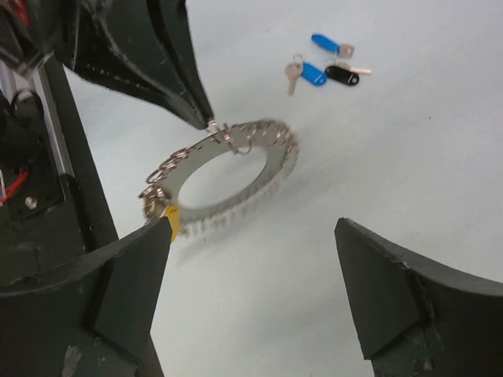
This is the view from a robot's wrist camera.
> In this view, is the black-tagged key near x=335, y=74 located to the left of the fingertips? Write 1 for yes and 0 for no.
0
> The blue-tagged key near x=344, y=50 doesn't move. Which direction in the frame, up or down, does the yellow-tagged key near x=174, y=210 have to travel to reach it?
up
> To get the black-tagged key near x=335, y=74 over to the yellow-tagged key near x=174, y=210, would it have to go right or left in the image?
left
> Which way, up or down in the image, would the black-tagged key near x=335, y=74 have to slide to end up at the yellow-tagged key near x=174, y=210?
down
